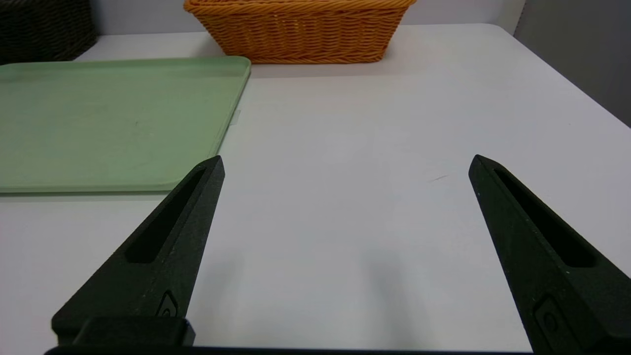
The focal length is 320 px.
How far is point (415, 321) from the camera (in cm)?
18.1
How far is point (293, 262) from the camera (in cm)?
21.3
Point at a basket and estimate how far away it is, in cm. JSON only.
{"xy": [272, 31], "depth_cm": 41.4}
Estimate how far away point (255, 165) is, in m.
0.292
